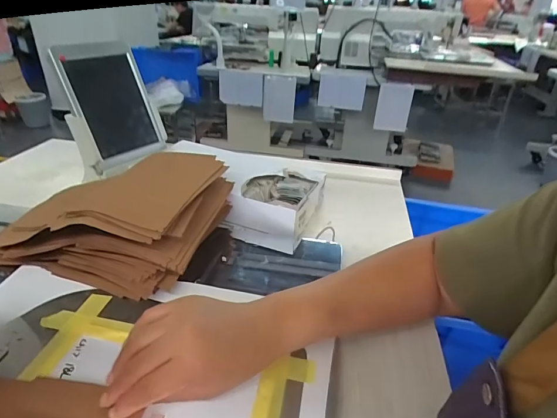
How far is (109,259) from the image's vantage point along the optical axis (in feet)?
1.337

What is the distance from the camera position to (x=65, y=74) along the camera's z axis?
1.941 feet

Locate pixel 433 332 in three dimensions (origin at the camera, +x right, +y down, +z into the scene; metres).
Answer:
(0.177, 0.141, 0.417)

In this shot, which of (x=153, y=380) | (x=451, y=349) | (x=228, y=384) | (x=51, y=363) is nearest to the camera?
(x=153, y=380)

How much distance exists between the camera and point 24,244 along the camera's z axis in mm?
428

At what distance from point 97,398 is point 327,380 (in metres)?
0.202

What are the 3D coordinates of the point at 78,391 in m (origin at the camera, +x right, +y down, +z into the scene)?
(-0.174, 0.159, 0.318)

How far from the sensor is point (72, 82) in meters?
0.594

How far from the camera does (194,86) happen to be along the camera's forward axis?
2.599 meters

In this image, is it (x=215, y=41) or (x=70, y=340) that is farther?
(x=215, y=41)

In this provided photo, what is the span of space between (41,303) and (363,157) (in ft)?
8.227

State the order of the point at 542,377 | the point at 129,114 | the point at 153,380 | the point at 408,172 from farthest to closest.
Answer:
1. the point at 408,172
2. the point at 129,114
3. the point at 153,380
4. the point at 542,377

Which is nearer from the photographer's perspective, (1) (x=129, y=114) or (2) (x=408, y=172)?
(1) (x=129, y=114)

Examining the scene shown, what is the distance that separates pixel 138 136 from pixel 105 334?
42.1cm

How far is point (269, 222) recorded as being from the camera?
0.552 metres

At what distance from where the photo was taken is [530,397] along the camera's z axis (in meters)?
0.202

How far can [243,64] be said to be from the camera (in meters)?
2.704

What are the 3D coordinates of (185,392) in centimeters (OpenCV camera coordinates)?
(-7.4, 14.5, 29.0)

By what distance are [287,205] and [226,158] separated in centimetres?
32.1

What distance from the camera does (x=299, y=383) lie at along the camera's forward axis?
337 millimetres

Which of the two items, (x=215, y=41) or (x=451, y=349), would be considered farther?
(x=215, y=41)

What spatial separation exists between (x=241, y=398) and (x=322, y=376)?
0.253 ft

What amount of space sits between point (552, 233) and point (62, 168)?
80.2 cm
